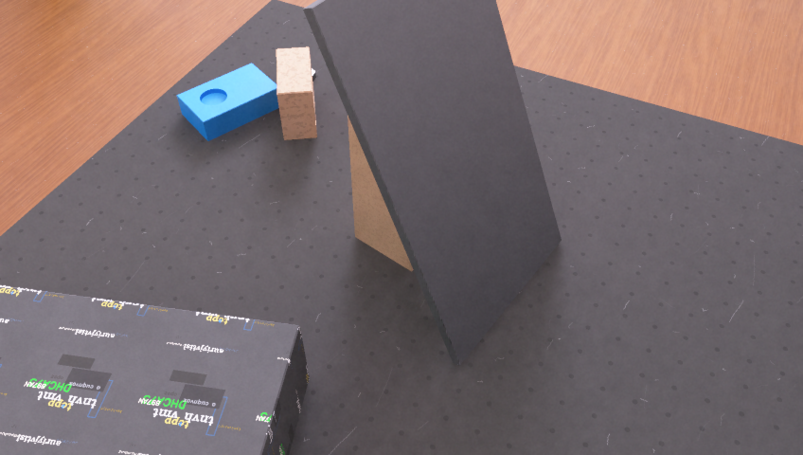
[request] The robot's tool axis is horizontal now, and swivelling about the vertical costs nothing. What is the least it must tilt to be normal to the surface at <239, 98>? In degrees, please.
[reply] 90
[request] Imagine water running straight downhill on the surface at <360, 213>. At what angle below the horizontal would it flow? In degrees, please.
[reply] 90
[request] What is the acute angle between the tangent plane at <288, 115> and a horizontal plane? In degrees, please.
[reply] 90
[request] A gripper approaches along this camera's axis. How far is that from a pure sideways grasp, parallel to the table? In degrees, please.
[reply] 49
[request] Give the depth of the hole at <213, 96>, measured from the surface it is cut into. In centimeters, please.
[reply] 0.4
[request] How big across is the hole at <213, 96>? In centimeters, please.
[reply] 2.2
